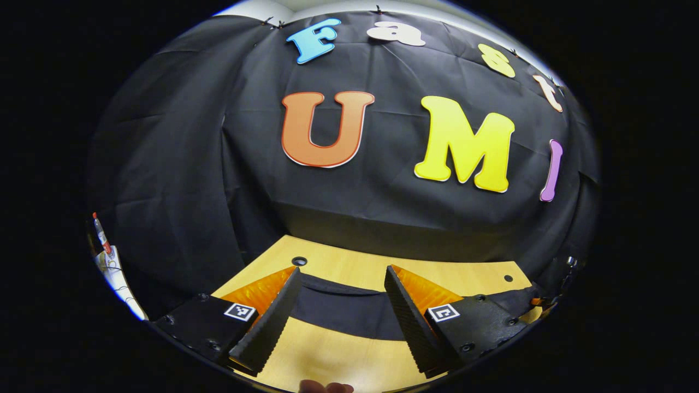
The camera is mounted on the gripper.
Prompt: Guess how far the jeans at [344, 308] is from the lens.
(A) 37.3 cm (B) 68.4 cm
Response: (A) 37.3 cm

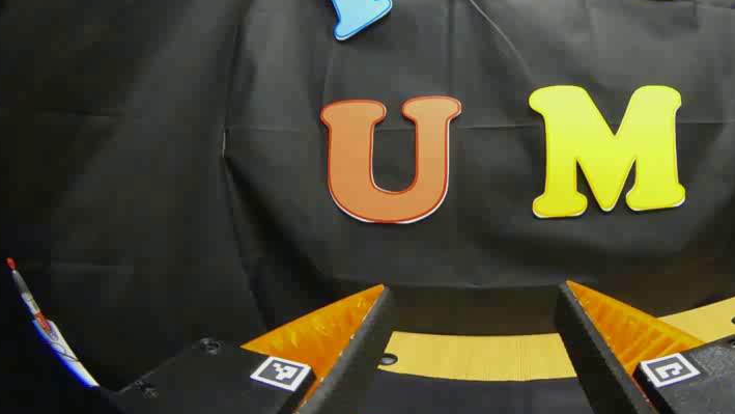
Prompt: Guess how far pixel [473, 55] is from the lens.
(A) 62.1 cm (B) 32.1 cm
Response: (A) 62.1 cm

